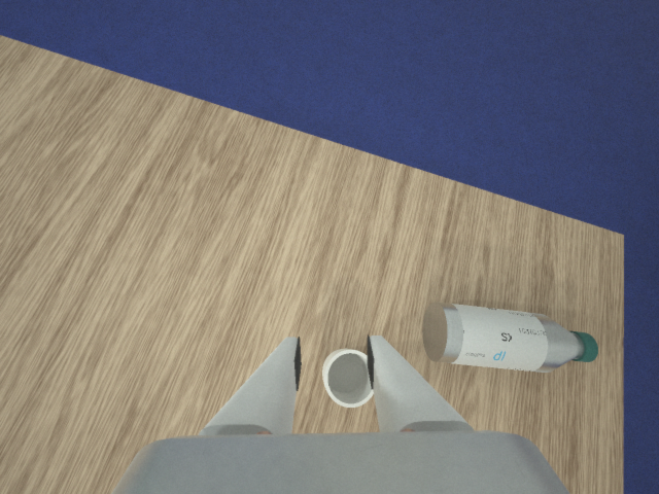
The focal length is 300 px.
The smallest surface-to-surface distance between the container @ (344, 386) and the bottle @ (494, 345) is 6 cm.
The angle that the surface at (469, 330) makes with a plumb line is 86 degrees.
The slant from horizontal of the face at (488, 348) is 24 degrees.
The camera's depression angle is 73 degrees.
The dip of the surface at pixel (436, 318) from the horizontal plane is 90 degrees.
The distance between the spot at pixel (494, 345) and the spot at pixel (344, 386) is 15 cm.
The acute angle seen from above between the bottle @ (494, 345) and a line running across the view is 6 degrees.
